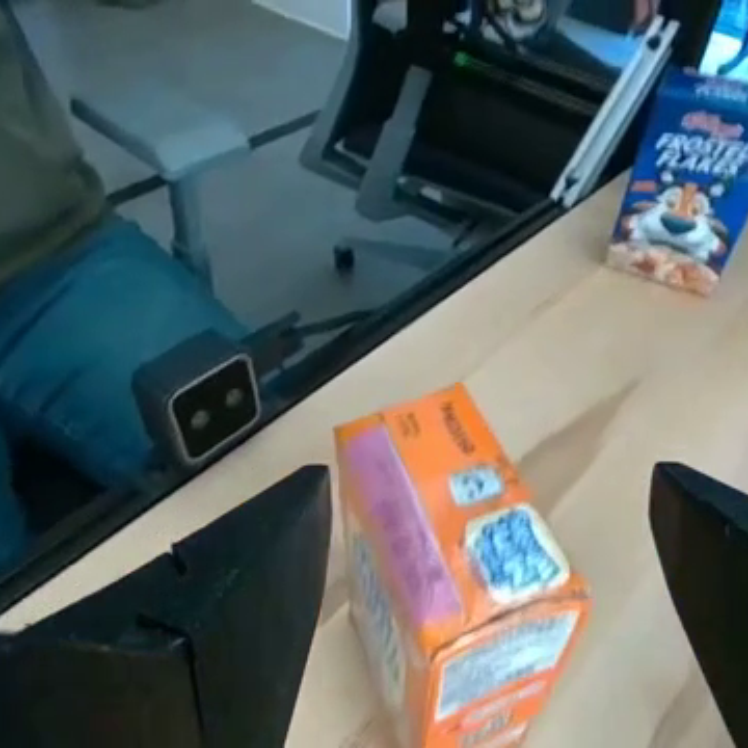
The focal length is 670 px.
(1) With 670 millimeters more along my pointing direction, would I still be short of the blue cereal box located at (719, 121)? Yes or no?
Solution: no
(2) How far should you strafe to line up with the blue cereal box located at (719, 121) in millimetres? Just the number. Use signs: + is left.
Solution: -147
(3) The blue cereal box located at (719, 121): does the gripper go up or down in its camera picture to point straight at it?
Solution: up
